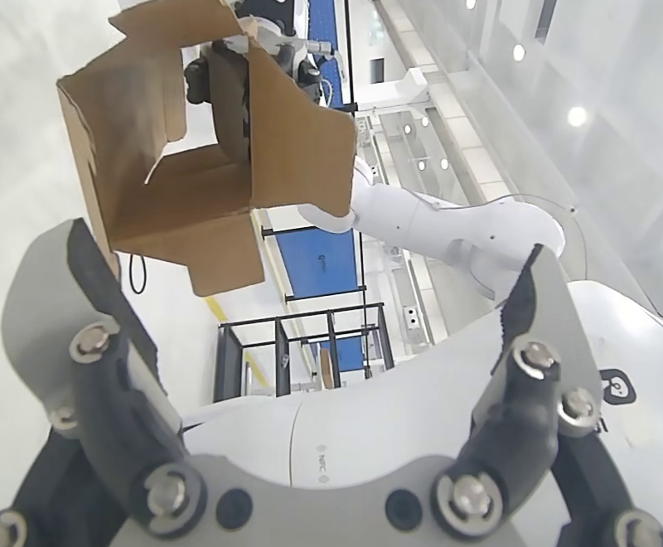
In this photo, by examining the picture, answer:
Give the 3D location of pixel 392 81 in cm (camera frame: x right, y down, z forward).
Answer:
(99.6, -311.4, 617.2)

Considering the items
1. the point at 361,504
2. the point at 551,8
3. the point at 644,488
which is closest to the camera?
the point at 361,504

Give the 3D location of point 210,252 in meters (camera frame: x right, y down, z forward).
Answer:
(-0.057, -0.010, 0.187)

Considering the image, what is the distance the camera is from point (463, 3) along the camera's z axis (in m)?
5.565

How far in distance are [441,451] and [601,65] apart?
5171 mm

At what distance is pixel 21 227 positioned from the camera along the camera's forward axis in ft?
0.996

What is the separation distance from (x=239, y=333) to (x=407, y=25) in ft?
19.806

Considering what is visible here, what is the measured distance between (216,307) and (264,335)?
1.949 feet

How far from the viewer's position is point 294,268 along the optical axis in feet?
16.299

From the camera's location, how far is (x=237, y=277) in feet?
0.610

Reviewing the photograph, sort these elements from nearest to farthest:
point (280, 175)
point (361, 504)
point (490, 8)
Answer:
1. point (361, 504)
2. point (280, 175)
3. point (490, 8)

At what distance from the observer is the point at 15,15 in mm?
294

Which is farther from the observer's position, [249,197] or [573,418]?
[249,197]

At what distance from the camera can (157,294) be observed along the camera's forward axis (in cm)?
183.9

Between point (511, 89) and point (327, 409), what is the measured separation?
597.0 cm

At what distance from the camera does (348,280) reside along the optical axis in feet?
17.072

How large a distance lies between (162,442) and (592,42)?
5501mm

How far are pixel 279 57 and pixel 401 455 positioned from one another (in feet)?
1.299

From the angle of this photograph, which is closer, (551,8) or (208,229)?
(208,229)

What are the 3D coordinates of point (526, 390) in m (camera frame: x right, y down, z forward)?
(0.037, 0.022, 0.077)

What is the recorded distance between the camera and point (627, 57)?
12.175 ft

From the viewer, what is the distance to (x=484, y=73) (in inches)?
217.44

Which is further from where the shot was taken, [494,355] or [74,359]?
[494,355]
